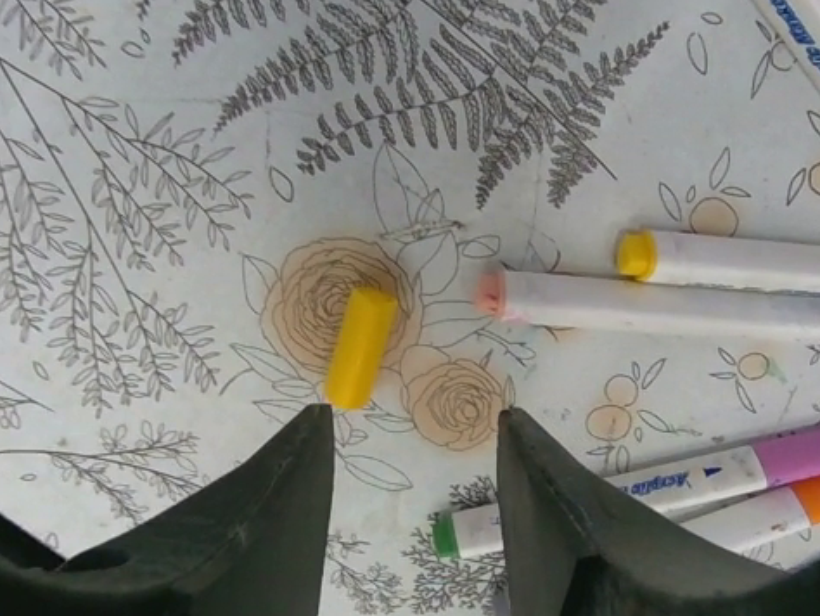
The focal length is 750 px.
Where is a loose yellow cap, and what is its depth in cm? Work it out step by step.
Location: (362, 346)
Opposite edges: (339, 409), (379, 288)
Span in pixels = √((379 - 339)² + (409 - 288)²) = 127 px
Physical span ≈ 3.4 cm
Depth = focal length · physical span / span in pixels = 750 · 3.4 / 127 = 20.1 cm
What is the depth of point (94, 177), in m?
0.187
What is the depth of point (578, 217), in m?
0.191
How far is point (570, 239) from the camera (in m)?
0.193
